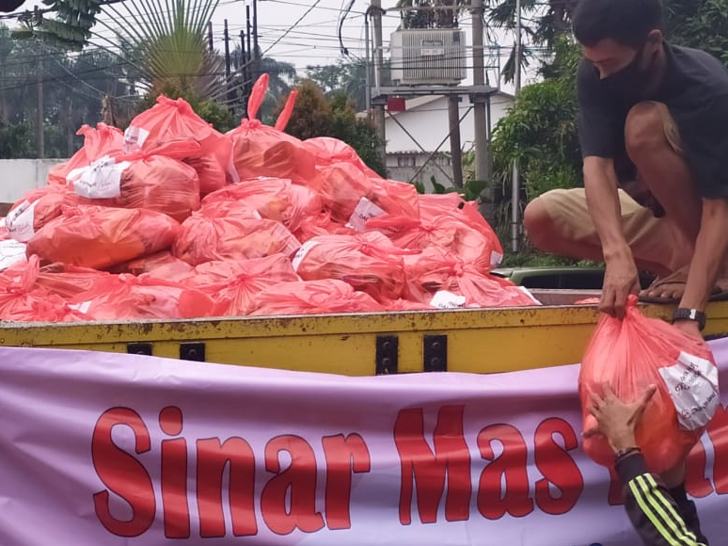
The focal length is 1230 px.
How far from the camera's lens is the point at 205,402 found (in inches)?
116

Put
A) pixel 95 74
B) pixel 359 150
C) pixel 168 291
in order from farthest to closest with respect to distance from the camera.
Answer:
1. pixel 95 74
2. pixel 359 150
3. pixel 168 291

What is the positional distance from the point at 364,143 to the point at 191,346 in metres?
19.1

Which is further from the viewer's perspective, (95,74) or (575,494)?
(95,74)

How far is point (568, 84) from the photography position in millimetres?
13629

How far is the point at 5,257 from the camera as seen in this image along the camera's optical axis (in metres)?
4.42

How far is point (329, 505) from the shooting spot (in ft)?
9.90

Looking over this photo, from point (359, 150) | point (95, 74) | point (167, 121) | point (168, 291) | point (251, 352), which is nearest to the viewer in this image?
point (251, 352)

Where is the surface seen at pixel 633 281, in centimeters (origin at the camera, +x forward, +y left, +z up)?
(326, -71, -2)

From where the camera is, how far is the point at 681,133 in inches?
134

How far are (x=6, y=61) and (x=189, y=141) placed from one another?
63.0m

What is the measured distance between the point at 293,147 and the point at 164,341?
2172 mm

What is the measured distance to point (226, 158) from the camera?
4967mm

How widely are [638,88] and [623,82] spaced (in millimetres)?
45

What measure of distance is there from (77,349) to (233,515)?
549 millimetres

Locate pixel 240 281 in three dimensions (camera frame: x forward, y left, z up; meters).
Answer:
(3.81, 0.38, -0.03)

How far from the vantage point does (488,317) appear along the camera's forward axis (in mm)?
3192

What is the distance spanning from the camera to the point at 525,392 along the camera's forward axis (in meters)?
3.15

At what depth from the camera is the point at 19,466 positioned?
2864mm

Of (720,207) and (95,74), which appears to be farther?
(95,74)

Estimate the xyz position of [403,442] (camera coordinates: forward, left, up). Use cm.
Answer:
(309, -10, -43)

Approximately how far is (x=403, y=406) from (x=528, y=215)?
1.17 meters

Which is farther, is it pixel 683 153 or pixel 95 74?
pixel 95 74
